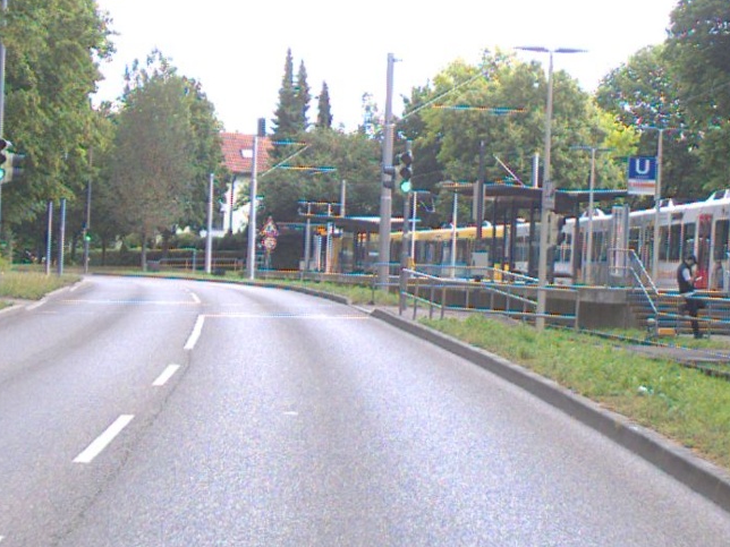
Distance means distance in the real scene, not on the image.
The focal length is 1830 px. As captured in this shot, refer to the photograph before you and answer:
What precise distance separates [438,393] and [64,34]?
37290 mm

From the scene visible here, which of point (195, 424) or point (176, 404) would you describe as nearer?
point (195, 424)

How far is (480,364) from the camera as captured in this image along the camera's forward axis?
2131 cm

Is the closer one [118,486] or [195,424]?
[118,486]

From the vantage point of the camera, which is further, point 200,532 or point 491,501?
point 491,501

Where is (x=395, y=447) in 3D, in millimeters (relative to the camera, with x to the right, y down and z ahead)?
(214, 1188, 13085)

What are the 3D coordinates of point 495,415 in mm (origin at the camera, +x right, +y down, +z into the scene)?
(1096, 1134, 15379)

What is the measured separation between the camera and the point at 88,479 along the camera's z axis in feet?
37.4

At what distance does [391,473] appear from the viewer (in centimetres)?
1167

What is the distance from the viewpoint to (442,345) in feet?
81.5

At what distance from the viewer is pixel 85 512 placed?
1025 cm

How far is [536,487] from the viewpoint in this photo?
11.1m

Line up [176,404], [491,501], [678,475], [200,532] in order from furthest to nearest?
[176,404], [678,475], [491,501], [200,532]

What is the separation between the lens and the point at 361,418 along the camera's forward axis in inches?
599

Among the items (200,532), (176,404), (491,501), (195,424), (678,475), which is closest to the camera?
(200,532)

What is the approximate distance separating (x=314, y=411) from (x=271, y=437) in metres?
1.90

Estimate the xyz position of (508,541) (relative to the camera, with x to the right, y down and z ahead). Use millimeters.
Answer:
(721, 1286, 9223)

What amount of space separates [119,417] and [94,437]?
1.43 meters

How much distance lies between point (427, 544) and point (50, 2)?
42952 millimetres

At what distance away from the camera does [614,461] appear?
12417 mm

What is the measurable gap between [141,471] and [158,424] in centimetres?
279

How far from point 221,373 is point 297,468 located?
25.4 ft

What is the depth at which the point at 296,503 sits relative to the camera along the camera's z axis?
10.4 meters
